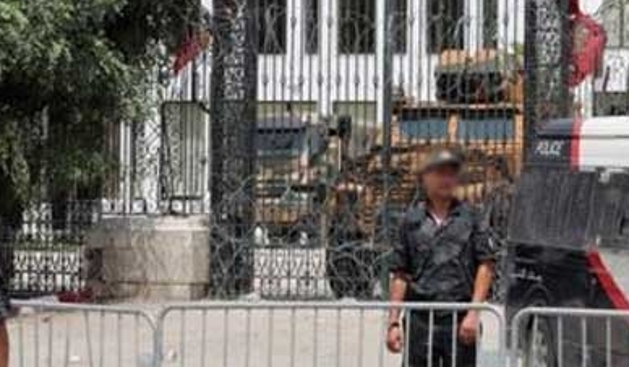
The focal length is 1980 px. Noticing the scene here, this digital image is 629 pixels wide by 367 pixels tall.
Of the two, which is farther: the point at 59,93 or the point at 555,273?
the point at 59,93

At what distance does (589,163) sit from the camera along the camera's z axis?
14520 mm

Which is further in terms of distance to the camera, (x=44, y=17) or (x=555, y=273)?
(x=44, y=17)

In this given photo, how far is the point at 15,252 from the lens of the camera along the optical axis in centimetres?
2396

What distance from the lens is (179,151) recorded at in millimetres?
23086

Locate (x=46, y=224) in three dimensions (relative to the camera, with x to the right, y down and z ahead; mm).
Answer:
(-3200, 492, 23939)

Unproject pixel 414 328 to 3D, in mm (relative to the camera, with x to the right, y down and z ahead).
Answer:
(510, 743, 10163)

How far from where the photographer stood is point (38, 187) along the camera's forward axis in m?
23.1

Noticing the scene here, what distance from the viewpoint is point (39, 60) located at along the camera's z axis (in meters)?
21.2

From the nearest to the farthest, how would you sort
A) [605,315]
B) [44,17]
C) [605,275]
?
[605,315] → [605,275] → [44,17]

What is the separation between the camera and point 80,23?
852 inches

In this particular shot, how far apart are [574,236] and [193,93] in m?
9.18

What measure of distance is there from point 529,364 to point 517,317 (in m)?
1.32

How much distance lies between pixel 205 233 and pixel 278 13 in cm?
259

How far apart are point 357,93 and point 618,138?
873 centimetres

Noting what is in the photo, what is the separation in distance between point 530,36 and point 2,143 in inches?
231

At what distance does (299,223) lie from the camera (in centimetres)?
2200

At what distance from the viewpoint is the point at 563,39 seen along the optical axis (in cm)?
2150

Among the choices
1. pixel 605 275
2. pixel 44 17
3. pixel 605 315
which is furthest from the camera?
pixel 44 17

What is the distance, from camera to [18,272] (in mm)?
24060

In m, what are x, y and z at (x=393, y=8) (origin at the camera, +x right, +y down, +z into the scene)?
(0.85, -1.89, 21.49)

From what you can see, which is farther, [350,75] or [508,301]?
[350,75]

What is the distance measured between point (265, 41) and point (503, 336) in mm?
12581
